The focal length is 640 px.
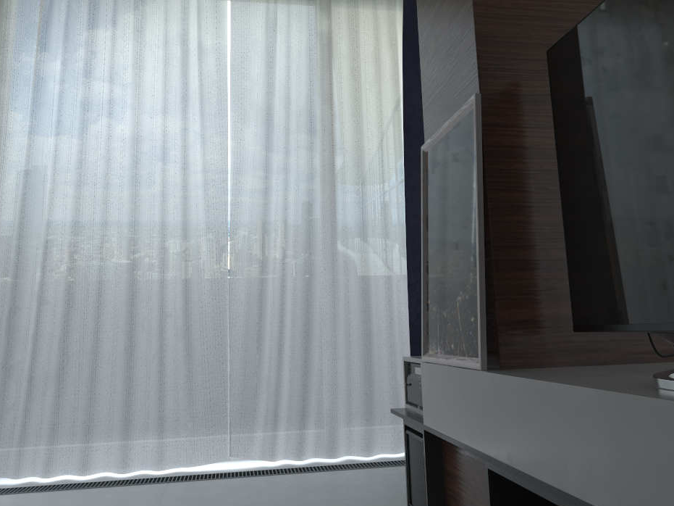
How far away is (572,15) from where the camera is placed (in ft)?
5.65

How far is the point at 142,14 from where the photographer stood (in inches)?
126

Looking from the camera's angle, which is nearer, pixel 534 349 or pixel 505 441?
pixel 505 441

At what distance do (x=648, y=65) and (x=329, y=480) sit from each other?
6.90 feet

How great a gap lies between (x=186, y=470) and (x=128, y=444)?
29 cm

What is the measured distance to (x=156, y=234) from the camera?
10.3ft

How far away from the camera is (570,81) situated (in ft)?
4.85

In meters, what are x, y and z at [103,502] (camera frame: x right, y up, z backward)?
(-0.88, -0.94, -2.51)

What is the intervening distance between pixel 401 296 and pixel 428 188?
1.33m

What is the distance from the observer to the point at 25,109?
314 centimetres

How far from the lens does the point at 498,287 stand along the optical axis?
62.6 inches

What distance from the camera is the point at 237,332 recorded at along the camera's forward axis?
314cm

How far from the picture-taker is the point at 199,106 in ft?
10.6

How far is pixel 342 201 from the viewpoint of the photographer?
131 inches

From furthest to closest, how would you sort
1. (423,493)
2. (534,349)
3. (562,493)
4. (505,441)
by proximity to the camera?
(423,493) → (534,349) → (505,441) → (562,493)

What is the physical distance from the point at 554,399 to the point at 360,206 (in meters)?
2.15

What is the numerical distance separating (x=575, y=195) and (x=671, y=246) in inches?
13.6

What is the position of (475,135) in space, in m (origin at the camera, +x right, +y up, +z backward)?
(0.36, 0.30, -1.62)

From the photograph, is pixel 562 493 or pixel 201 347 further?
pixel 201 347

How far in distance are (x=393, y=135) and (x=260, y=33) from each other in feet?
2.96

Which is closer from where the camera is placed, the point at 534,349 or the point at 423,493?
the point at 534,349

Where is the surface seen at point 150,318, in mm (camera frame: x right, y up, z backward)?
(-888, -310, -3105)

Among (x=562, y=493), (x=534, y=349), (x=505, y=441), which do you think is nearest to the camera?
(x=562, y=493)
